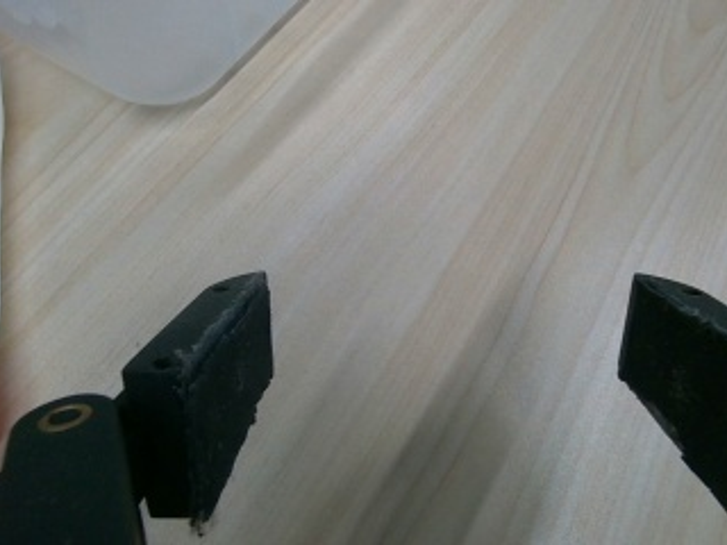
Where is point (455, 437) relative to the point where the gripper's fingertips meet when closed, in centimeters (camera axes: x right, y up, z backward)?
(0.5, -3.6, -1.6)

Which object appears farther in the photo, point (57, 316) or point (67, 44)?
point (67, 44)

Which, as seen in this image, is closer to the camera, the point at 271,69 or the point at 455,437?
the point at 455,437

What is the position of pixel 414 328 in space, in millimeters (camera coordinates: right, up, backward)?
(15, -16, -139)

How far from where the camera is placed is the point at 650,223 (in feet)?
0.504

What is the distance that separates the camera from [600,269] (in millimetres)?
147

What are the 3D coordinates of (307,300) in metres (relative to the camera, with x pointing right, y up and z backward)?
(-0.015, -0.008, -0.142)

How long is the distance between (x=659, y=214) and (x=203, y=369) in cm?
15.0

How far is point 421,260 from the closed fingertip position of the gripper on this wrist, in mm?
37

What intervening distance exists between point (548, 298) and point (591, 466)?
0.047 metres

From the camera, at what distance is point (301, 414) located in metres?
0.130

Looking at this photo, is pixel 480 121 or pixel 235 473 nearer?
pixel 235 473

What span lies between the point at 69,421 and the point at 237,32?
0.149 meters

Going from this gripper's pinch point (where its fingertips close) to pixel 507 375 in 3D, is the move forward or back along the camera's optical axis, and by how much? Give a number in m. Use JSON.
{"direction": "forward", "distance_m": 0.022}

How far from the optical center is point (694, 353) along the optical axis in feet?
0.214

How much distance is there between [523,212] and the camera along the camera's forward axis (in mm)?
154

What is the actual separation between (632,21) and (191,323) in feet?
0.674

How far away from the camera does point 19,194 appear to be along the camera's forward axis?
15.2cm

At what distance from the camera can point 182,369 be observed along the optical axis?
66mm

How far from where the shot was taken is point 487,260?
0.484ft

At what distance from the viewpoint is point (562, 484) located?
0.123 meters

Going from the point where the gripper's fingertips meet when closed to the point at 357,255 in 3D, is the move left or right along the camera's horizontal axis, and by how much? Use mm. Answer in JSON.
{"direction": "left", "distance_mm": 21}

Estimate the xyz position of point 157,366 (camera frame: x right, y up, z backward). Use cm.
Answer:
(-2.7, -1.2, -6.7)
